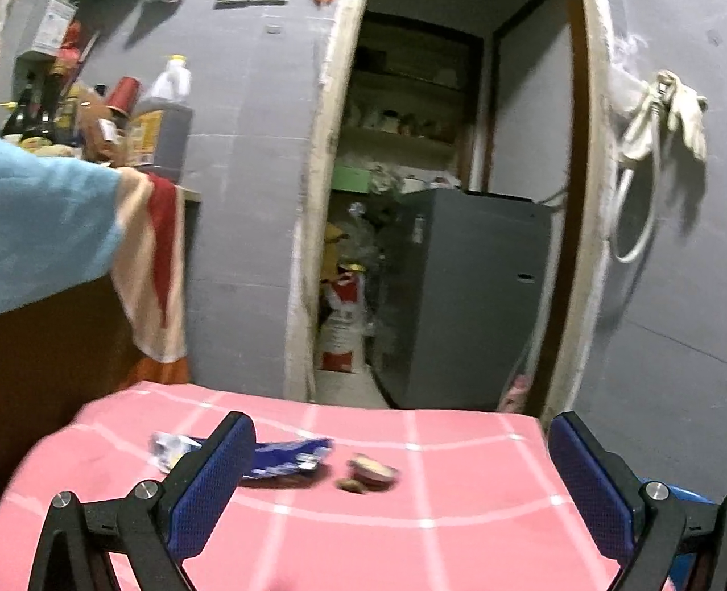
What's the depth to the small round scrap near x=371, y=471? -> 24.9 cm.
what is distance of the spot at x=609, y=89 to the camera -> 64.0 cm.
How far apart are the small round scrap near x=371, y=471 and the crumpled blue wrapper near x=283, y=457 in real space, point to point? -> 7.0 cm.
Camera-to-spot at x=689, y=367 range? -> 51.9 cm.
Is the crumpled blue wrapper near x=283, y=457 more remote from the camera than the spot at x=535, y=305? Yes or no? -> No.
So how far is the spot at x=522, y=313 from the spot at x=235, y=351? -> 98.5 cm.
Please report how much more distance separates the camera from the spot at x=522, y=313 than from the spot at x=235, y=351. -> 49.0 cm.
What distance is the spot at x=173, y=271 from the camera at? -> 49.9 cm.
